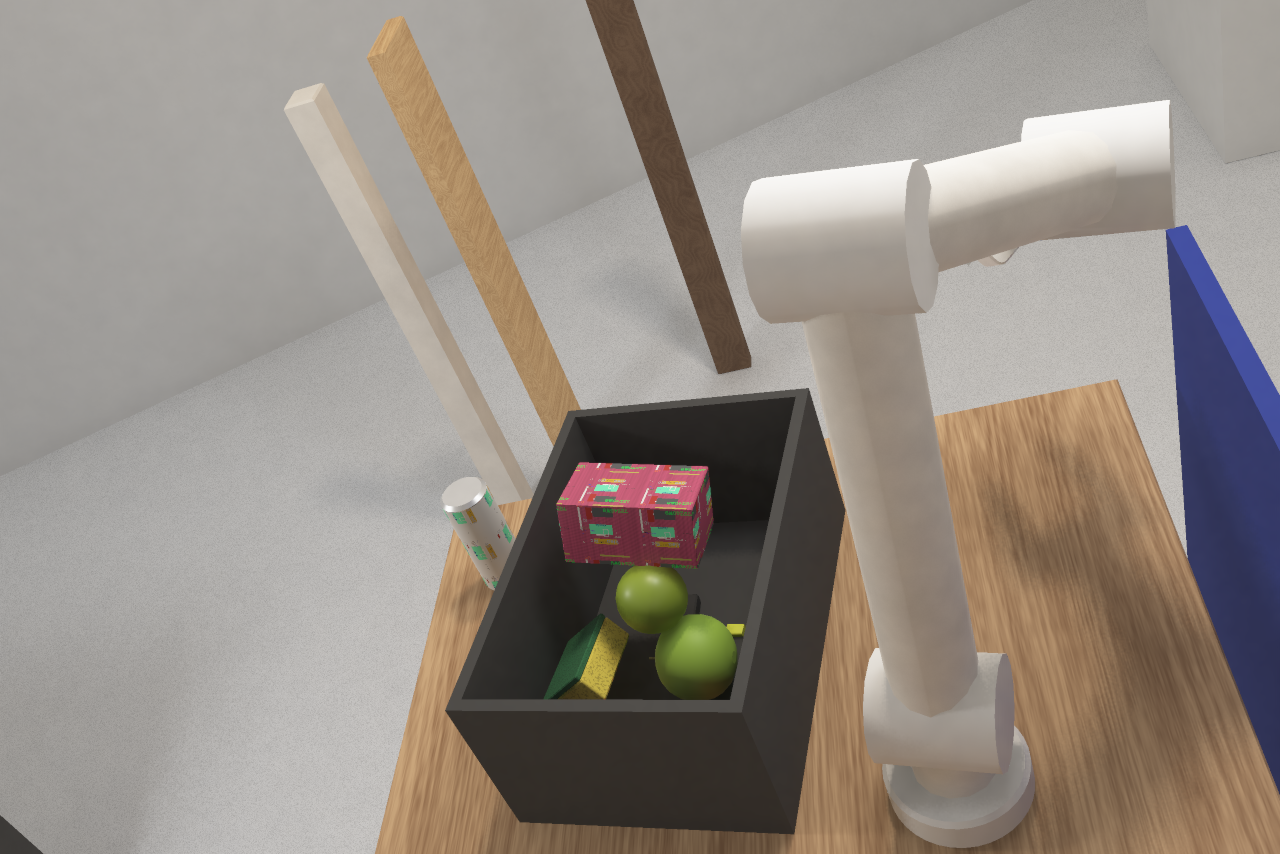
(1) Estimate the camera's range to the point at (519, 283). In centimetres, please.
Solution: Its depth is about 245 centimeters.
(2) Which lies at a shorter distance from the camera: the ball at (651, 598) or the can at (479, 526)?
Solution: That would be the ball.
(3) How far away does the sponge at (589, 662) sit from the point where this was shot, in centimetres?
Solution: 114 centimeters.
(4) Tell me the distance between the sponge at (589, 662) and the can at (479, 526). In centimetres, please.
Solution: Straight line: 24 centimeters.
(5) Please verify whether the lens is less than 60 centimeters from the box at (636, 515). Return a boolean.
Solution: false
